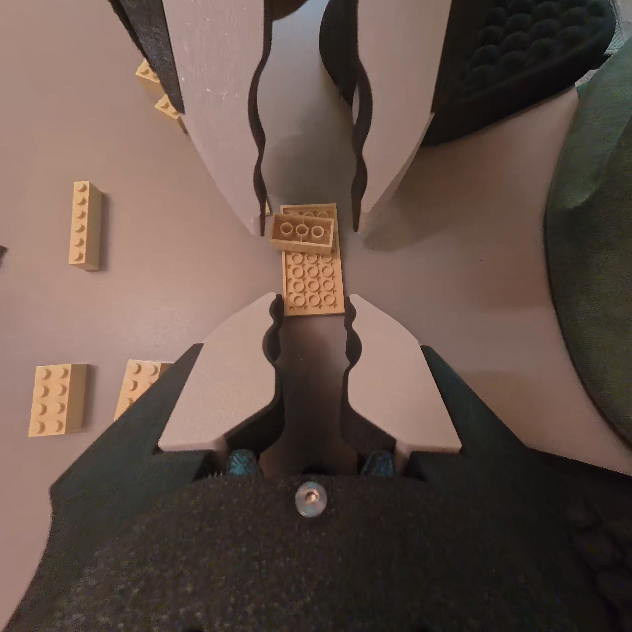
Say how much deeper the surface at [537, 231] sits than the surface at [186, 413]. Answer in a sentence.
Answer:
From the viewpoint, the surface at [537, 231] is farther than the surface at [186, 413] by approximately 9.1 cm.
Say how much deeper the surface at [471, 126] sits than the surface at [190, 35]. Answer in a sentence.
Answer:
From the viewpoint, the surface at [471, 126] is farther than the surface at [190, 35] by approximately 9.1 cm.
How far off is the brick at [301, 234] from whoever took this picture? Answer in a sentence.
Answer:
From the viewpoint of this photo, the brick at [301, 234] is 14.5 cm away.
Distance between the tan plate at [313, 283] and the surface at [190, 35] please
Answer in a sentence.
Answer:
In the real scene, the tan plate at [313, 283] and the surface at [190, 35] are separated by 10.0 cm, point to point.
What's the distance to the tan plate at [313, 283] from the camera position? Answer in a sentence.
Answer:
The z-distance from the camera to the tan plate at [313, 283] is 14.6 cm.
